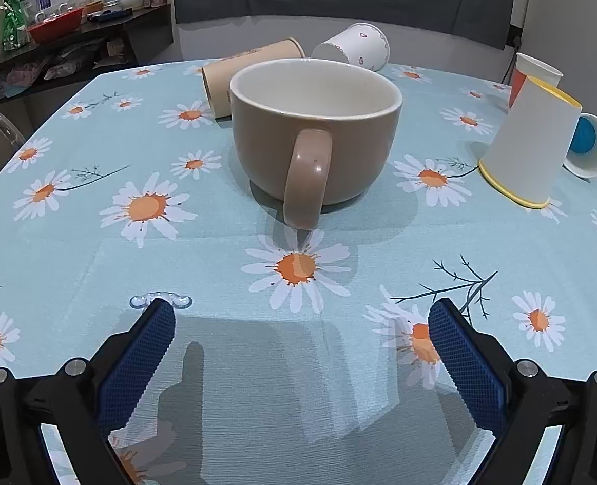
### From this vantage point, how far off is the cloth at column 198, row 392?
The estimated depth of the cloth at column 198, row 392 from the camera is 11.5 centimetres.

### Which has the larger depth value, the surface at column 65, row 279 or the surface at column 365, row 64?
For the surface at column 65, row 279 versus the surface at column 365, row 64, the deeper object is the surface at column 365, row 64.

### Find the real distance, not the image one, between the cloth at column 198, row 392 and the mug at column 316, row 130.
Straight-line distance, the cloth at column 198, row 392 to the mug at column 316, row 130: 12.2 centimetres.

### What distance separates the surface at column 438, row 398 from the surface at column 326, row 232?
The distance from the surface at column 438, row 398 to the surface at column 326, row 232 is 10.7 centimetres.

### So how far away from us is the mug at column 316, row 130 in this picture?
The distance from the camera to the mug at column 316, row 130 is 13.3 centimetres.

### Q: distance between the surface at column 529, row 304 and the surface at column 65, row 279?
In the real scene, the surface at column 529, row 304 and the surface at column 65, row 279 are separated by 26.5 centimetres, point to point.

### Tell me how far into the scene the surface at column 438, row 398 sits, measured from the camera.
The range from the camera to the surface at column 438, row 398 is 11.6 centimetres.

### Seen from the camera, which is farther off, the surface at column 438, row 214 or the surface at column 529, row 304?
When the surface at column 438, row 214 and the surface at column 529, row 304 are compared by camera distance, the farther is the surface at column 438, row 214.

